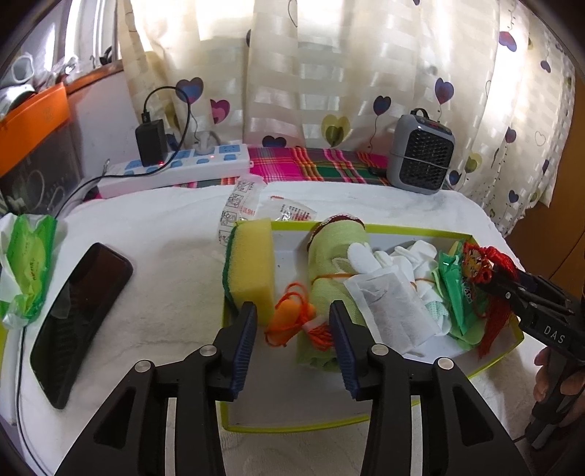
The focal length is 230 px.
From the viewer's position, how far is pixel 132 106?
0.848 feet

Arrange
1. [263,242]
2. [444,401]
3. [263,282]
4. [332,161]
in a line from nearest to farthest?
[444,401], [263,282], [263,242], [332,161]

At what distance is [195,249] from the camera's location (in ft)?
0.648

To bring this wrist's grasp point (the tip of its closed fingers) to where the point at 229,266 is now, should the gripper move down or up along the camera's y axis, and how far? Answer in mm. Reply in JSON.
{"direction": "up", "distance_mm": 24}

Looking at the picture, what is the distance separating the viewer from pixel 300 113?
354 mm

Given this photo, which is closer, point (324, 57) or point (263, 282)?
point (263, 282)

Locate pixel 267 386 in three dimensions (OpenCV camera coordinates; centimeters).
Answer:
(-1.6, 8.9, 12.5)

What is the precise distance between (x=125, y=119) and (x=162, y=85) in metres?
0.112

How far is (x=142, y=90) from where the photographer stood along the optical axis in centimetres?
23.1

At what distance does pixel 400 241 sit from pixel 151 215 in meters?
0.274

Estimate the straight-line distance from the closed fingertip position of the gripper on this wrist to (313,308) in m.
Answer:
0.013

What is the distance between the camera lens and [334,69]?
0.297m

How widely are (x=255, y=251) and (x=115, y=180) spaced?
295mm

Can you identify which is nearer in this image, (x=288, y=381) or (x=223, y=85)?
(x=288, y=381)

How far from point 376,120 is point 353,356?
1.438 ft

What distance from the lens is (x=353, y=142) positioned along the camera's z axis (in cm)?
41.4

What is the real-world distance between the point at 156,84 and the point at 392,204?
41.0 centimetres

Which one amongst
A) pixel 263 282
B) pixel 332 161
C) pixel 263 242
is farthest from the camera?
pixel 332 161

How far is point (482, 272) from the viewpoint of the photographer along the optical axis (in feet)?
0.447

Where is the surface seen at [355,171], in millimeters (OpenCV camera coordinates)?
(115, -140, 378)

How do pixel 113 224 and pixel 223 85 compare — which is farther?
pixel 223 85

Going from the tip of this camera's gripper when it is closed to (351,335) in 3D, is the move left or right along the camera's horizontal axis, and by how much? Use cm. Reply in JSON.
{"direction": "right", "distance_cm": 2.5}

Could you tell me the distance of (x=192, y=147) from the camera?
0.327 meters

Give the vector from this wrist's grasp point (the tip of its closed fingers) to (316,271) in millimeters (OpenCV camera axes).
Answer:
(18, -19, 26)

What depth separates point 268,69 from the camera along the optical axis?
0.269m

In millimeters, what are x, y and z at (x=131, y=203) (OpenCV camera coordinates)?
(-202, -57, 228)

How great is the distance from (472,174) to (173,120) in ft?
2.533
